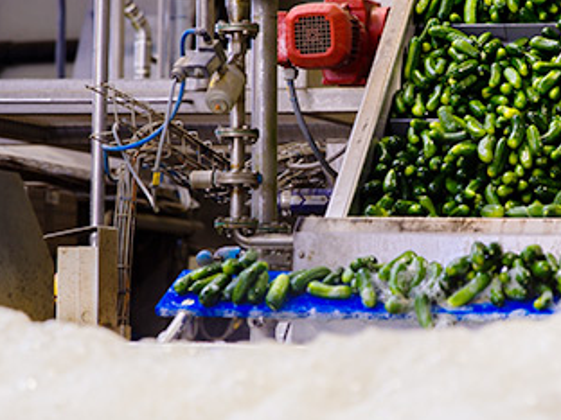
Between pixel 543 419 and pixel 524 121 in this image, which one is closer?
pixel 543 419

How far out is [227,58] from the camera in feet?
12.9

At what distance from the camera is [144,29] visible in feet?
22.4

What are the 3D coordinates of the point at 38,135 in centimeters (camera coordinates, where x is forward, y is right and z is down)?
(638, -107, -33)

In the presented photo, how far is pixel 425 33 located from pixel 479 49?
20 cm

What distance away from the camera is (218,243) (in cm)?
784

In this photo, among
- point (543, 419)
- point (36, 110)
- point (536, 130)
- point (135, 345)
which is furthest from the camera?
point (36, 110)

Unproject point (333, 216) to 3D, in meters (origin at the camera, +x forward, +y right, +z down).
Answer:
(3.94, 0.15, 0.02)

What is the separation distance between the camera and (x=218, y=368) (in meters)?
1.56

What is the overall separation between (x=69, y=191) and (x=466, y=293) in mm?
3606

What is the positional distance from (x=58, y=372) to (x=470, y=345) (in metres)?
0.46

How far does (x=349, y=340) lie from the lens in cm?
159

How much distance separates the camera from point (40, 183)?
20.0ft

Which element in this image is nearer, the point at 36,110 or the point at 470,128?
the point at 470,128

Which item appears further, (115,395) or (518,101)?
(518,101)

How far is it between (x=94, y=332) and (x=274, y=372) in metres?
0.34

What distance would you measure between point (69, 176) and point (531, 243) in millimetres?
3720

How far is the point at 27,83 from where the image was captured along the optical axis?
17.5ft

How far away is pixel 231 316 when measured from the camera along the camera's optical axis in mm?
3450

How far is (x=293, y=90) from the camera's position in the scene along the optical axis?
4760 mm

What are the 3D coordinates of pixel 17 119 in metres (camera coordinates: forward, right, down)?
(5.89, -1.08, -0.37)

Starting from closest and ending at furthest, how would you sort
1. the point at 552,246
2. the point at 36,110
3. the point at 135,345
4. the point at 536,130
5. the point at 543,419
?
the point at 543,419 < the point at 135,345 < the point at 552,246 < the point at 536,130 < the point at 36,110

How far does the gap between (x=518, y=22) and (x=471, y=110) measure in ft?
1.26
